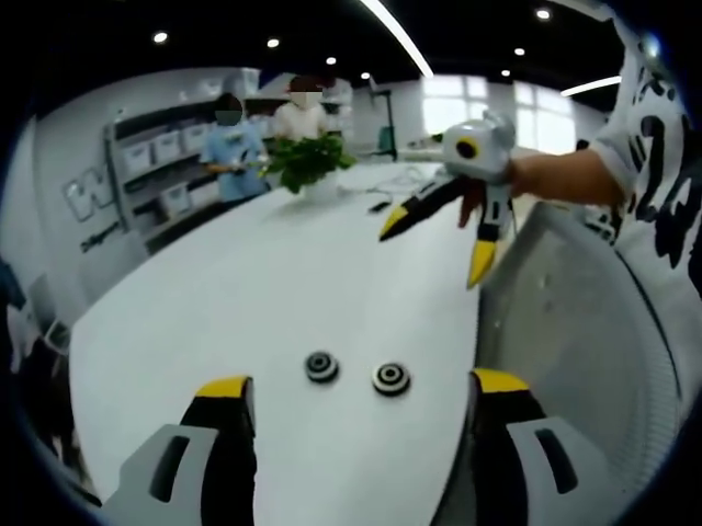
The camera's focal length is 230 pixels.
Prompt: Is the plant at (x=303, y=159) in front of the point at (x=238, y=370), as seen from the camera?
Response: No

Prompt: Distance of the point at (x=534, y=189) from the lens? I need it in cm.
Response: About 24.6 cm.

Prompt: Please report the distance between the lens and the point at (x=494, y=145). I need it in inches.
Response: It's about 7.1 in away.

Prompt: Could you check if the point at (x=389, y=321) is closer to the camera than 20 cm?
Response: No

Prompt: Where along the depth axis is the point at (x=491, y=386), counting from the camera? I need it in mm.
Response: Its depth is about 84 mm.

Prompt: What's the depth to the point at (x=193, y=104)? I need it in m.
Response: Maybe 1.391 m.

